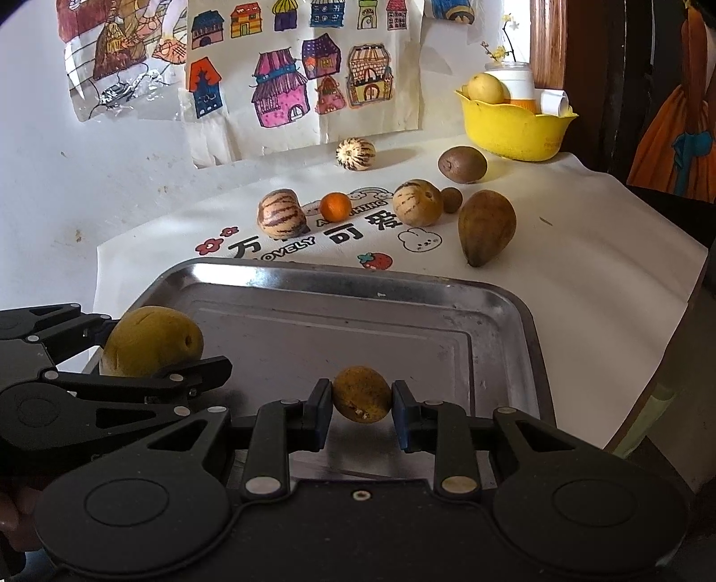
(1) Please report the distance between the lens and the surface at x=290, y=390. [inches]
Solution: Somewhere near 7.9 inches.
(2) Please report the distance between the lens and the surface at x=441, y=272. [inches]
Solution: Somewhere near 10.9 inches.
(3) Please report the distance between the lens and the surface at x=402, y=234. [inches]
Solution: Somewhere near 12.6 inches.
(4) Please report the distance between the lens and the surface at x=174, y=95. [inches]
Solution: Somewhere near 12.2 inches.
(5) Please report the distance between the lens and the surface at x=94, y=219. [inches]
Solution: Somewhere near 13.5 inches.
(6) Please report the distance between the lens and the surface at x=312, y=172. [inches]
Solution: Somewhere near 17.7 inches.
